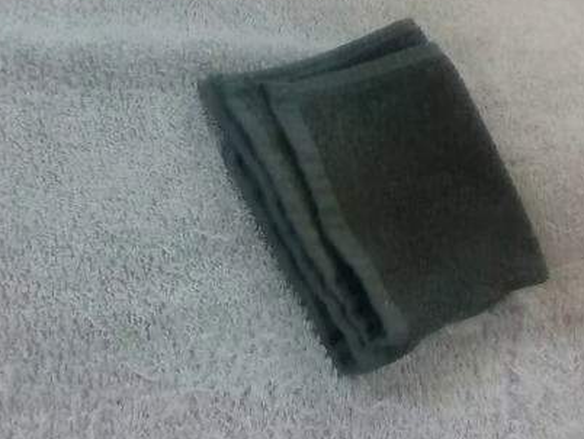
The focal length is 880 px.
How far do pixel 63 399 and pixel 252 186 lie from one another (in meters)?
0.133

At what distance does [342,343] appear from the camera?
15.49 inches

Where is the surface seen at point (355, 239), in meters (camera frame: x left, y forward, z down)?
(-0.029, 0.401, 0.009)

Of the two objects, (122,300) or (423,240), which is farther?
(423,240)

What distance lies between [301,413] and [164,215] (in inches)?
4.05

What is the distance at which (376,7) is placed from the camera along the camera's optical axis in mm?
519

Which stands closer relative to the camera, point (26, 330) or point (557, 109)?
point (26, 330)

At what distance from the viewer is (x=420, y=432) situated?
40.4 centimetres

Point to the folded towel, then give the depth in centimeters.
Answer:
[385,205], 41.7 centimeters

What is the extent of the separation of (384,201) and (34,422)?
18.8cm

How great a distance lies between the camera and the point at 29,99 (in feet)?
1.218

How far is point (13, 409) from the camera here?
0.314 meters

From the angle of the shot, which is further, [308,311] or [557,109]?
[557,109]

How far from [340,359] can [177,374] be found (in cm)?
7.7

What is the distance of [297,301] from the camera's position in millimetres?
399

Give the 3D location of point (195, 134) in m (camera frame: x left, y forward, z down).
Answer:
(0.044, 0.408, -0.039)

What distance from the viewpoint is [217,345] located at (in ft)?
1.206

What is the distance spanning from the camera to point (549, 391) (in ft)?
1.500
